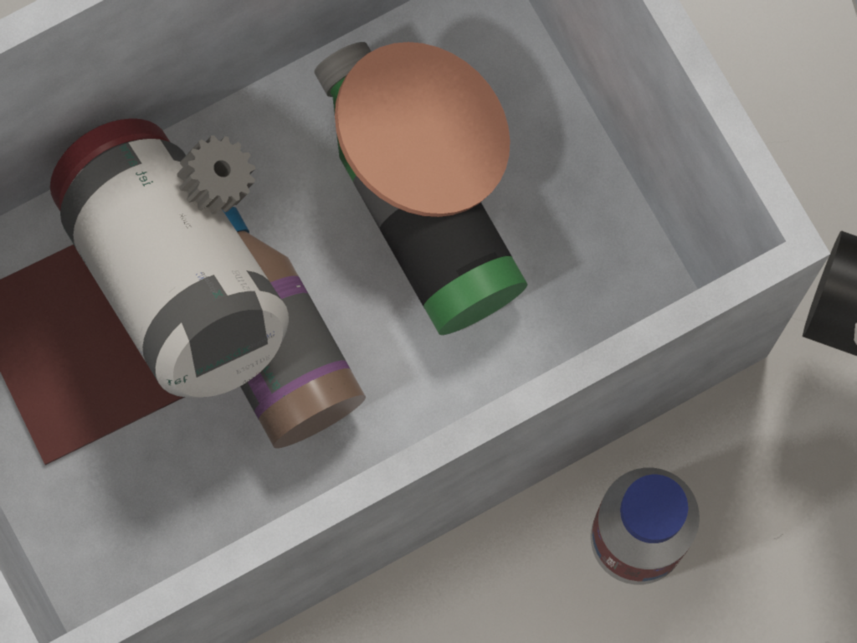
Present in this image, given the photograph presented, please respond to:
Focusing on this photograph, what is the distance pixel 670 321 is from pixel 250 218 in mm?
304

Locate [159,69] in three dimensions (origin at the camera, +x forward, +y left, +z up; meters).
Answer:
(1.350, 0.127, 0.119)

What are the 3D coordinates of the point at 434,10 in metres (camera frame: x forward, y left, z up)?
(1.455, -0.003, 0.158)

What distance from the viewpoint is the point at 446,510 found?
1324 mm

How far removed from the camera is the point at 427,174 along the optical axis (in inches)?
54.32

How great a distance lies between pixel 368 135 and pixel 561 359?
15.0cm

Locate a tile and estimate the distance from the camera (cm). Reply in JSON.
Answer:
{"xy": [70, 357], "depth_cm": 141.3}

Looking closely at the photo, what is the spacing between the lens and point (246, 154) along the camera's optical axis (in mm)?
1332

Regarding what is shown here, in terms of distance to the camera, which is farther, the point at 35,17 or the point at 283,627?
the point at 283,627

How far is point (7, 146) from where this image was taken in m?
1.340

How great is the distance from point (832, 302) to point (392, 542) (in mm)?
230

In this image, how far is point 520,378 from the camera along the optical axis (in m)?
1.416

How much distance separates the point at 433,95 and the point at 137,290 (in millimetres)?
187

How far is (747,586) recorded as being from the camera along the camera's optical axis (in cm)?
139.8

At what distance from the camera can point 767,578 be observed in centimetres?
139.8

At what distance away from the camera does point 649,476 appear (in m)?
1.305

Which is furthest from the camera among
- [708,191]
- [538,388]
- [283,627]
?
[283,627]

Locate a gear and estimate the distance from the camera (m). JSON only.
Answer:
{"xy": [216, 174], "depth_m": 1.322}

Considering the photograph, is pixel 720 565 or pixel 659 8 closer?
pixel 659 8
